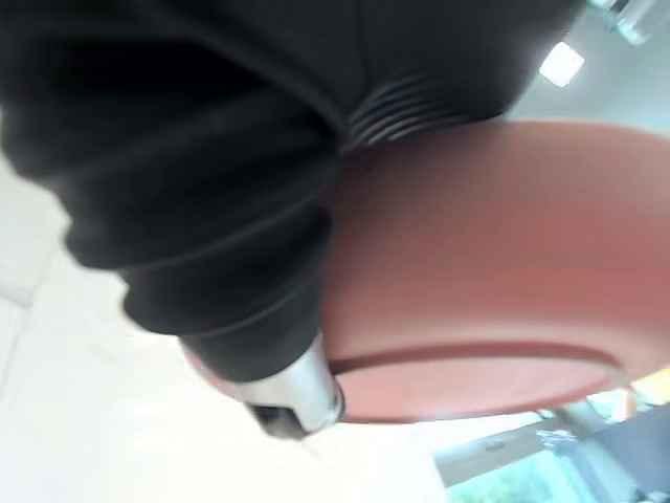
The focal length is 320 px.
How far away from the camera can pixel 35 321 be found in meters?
0.543

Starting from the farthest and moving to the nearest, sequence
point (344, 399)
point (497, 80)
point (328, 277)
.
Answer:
1. point (344, 399)
2. point (328, 277)
3. point (497, 80)

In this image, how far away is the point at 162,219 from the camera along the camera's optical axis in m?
0.052

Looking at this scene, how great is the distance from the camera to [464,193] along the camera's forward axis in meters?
0.074

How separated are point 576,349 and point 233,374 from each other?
0.090 metres

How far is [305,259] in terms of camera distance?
6.3 cm

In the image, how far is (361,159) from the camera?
0.262 ft

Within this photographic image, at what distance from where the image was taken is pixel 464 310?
76 millimetres

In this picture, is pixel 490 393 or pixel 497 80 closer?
pixel 497 80

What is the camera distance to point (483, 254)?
7.2cm

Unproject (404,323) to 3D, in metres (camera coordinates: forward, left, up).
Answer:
(0.082, -0.020, -0.015)

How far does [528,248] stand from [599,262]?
0.016m

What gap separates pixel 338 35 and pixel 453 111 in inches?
1.34

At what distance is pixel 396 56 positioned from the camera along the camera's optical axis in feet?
0.164

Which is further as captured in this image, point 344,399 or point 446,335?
point 344,399

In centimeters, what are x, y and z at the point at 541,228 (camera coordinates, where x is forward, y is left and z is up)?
(7.1, -4.8, 0.8)

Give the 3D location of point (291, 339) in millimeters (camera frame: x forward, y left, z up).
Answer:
(73, 8, -17)

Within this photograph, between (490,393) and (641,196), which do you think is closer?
(641,196)

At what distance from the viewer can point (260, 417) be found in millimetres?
96

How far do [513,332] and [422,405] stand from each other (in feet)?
0.308

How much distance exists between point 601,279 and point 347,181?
6.2 cm

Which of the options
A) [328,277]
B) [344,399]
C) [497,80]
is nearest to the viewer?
[497,80]

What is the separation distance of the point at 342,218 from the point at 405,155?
0.022m
